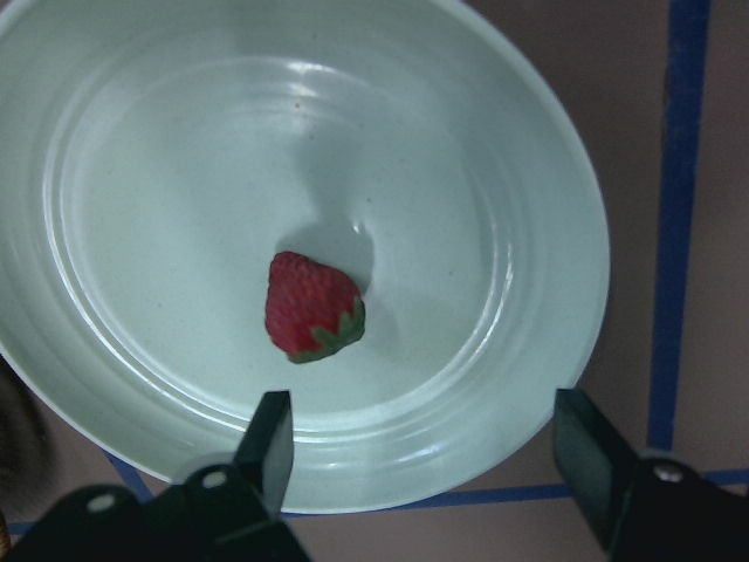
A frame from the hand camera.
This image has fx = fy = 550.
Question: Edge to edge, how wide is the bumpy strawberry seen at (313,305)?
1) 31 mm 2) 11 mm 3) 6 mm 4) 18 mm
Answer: 1)

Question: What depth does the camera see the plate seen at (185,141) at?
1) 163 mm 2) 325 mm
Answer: 1)

